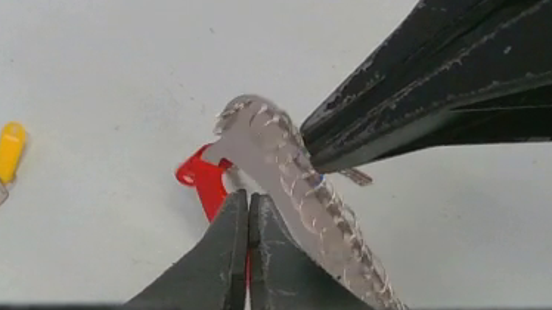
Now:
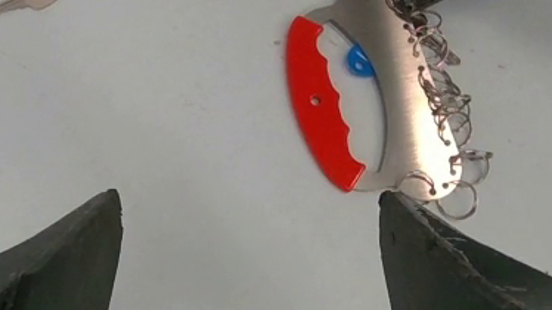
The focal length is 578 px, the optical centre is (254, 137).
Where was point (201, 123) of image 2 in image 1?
[149, 277]
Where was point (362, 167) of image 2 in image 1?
hidden
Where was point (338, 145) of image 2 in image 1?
hidden
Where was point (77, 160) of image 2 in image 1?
out of view
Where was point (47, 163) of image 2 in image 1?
out of view
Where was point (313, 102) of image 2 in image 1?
hidden
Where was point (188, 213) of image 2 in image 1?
out of view
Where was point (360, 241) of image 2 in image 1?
out of view
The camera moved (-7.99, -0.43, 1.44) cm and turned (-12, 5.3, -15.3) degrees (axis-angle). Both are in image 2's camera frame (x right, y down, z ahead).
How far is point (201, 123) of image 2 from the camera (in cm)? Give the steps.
Match in image 1: (149, 277)
Lens distortion: small
Corrected for the turn = (149, 277) rotated by (12, -5.3, 15.3) degrees = (79, 117)
Parallax in x = 79 − 201 = -122 px
Pixels from centre = 79 − 254 = -175 px
Depth = (focal length × move right − pixels from centre × move ahead) / parallax = (578 × (-7.99) − (-175) × 1.44) / (-122) = (-4618.22 − (-252)) / (-122) = -4366.22 / (-122) = 35.8 cm
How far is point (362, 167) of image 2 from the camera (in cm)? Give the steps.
Match in image 1: hidden, so can't triangulate
Estimated depth ≈ 34.6 cm
